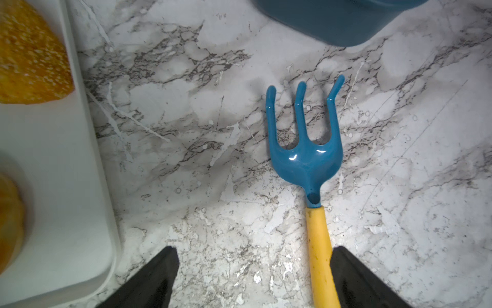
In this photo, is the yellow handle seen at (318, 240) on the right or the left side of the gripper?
right

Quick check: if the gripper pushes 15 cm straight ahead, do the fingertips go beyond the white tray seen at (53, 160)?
Yes.

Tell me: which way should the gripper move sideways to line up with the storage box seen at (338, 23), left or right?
right

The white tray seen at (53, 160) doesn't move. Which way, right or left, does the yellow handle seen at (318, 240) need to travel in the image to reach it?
left

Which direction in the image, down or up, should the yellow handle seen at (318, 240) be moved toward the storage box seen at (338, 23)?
up

